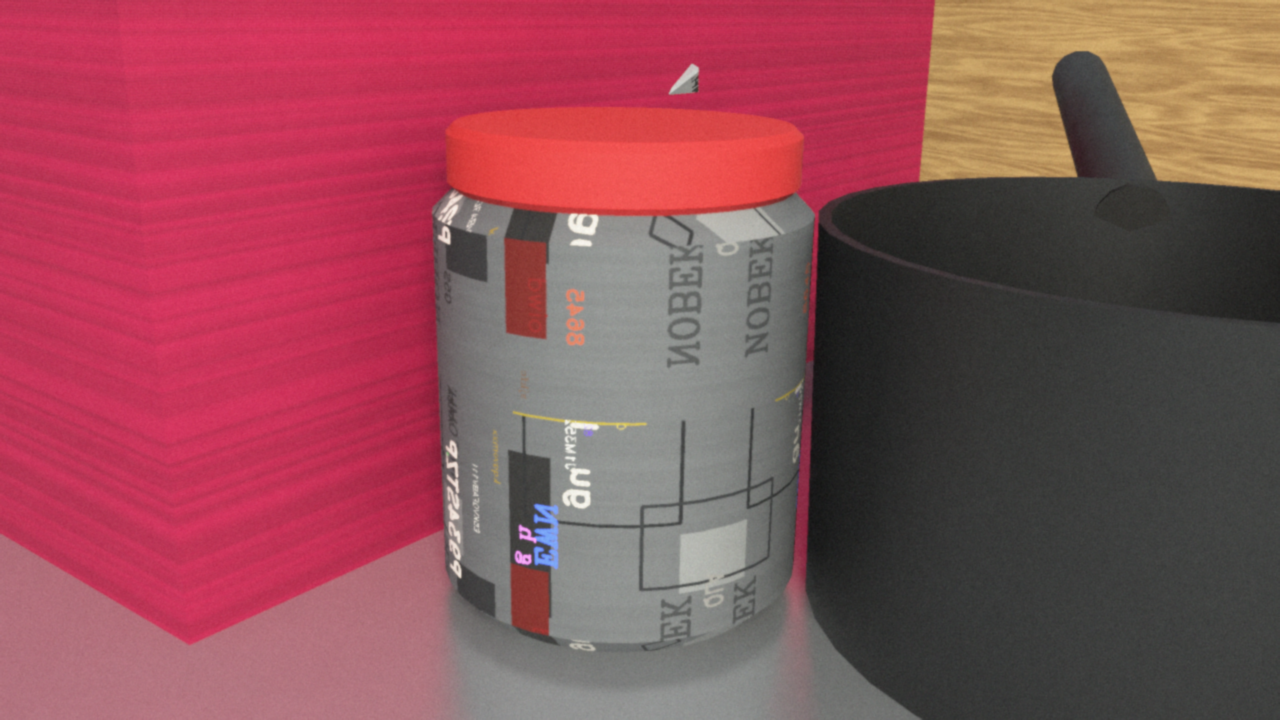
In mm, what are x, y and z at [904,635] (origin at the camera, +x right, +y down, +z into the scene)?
(56, 58, 244)

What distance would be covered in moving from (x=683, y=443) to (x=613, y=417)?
0.65 inches

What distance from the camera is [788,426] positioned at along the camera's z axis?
0.27 metres

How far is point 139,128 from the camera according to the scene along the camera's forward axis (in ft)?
0.77

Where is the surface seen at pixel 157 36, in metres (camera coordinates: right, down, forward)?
(-0.097, -0.065, 0.233)

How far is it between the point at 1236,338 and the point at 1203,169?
2.254ft

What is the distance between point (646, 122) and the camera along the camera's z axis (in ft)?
0.89

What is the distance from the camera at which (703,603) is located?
261 mm

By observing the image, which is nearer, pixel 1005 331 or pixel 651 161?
pixel 1005 331

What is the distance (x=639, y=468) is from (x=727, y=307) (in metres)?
0.04

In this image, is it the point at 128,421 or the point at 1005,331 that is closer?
the point at 1005,331

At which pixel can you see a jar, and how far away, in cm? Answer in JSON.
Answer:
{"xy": [621, 369], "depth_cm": 24.0}

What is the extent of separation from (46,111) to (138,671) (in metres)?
0.12

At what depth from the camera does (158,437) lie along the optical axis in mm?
254

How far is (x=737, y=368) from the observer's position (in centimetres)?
24.8

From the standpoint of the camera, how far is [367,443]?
11.74 inches

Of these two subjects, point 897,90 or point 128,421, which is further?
point 897,90

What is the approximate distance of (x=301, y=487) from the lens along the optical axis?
11.18 inches
